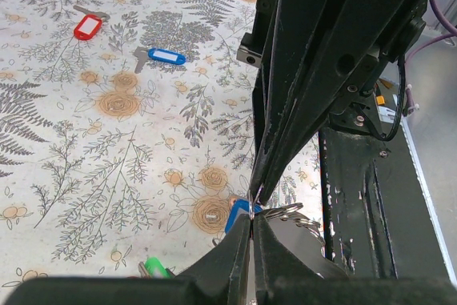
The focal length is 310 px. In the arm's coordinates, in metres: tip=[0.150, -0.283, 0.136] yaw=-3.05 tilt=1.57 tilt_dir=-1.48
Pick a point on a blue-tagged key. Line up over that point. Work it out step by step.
Blue-tagged key: pixel (241, 206)
Spot straight below the gripper: (219, 303)
Offset right in the picture ≈ -0.002 m
Offset up in the picture ≈ 0.017 m
Picture right, in the arm's axes = (cos(yaw), sin(yaw)) = (cos(-3.05), sin(-3.05)) = (-0.996, -0.091)
Picture up, in the arm's axes = (-sin(yaw), cos(yaw)) = (0.091, -0.996)
Move = offset right × picture right + offset up × picture up = -0.002 × (-0.996, -0.091) + 0.017 × (0.091, -0.996) = (0.004, -0.017) m
Target = tip + move = (0.150, -0.283) + (0.004, -0.017) = (0.154, -0.300) m
Distance to move = √(0.004² + (-0.017)²) = 0.017 m
Lined up before the move (within 0.02 m)? 0.017 < 0.02, so yes
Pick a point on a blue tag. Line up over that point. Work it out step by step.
Blue tag: pixel (158, 54)
Spot straight below the gripper: (219, 303)
Offset right in the picture ≈ -0.105 m
Offset up in the picture ≈ 0.303 m
Picture right, in the arm's axes = (cos(yaw), sin(yaw)) = (cos(-3.05), sin(-3.05)) = (-0.996, -0.091)
Picture up, in the arm's axes = (-sin(yaw), cos(yaw)) = (0.091, -0.996)
Move = offset right × picture right + offset up × picture up = -0.105 × (-0.996, -0.091) + 0.303 × (0.091, -0.996) = (0.132, -0.292) m
Target = tip + move = (0.150, -0.283) + (0.132, -0.292) = (0.282, -0.575) m
Distance to move = √(0.132² + (-0.292)²) = 0.320 m
Lined up before the move (within 0.02 m)? 0.320 ≥ 0.02, so no
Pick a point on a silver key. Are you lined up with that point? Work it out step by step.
Silver key: pixel (100, 14)
Spot straight below the gripper: (219, 303)
Offset right in the picture ≈ -0.200 m
Offset up in the picture ≈ 0.375 m
Picture right, in the arm's axes = (cos(yaw), sin(yaw)) = (cos(-3.05), sin(-3.05)) = (-0.996, -0.091)
Picture up, in the arm's axes = (-sin(yaw), cos(yaw)) = (0.091, -0.996)
Move = offset right × picture right + offset up × picture up = -0.200 × (-0.996, -0.091) + 0.375 × (0.091, -0.996) = (0.233, -0.355) m
Target = tip + move = (0.150, -0.283) + (0.233, -0.355) = (0.383, -0.638) m
Distance to move = √(0.233² + (-0.355)²) = 0.425 m
Lined up (within 0.02 m)? 0.425 ≥ 0.02, so no
